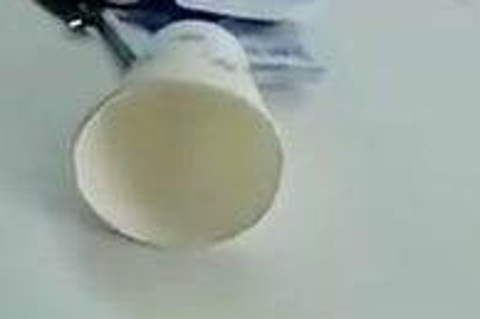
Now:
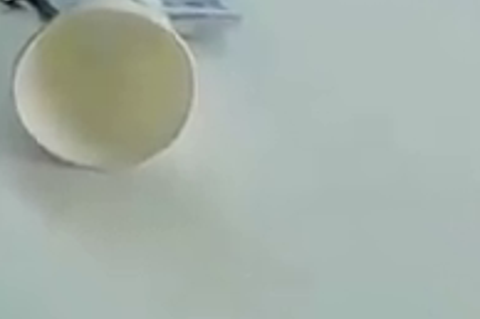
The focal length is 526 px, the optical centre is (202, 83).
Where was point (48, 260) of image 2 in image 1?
out of view
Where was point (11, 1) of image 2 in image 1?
[77, 27]
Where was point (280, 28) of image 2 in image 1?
[365, 81]
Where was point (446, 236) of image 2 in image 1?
out of view
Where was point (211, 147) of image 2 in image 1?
[287, 224]
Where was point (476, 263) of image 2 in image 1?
out of view
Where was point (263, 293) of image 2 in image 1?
out of view
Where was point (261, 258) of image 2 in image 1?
out of view
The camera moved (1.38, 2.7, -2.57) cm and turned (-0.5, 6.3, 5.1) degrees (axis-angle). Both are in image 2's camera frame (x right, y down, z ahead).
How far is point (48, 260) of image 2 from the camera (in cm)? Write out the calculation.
In image 1: out of view, so can't triangulate
Estimated depth ≈ 18.5 cm
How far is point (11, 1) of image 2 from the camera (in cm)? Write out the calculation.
In image 1: (77, 27)
Lens distortion: too large to triangulate
Estimated depth ≈ 34.4 cm
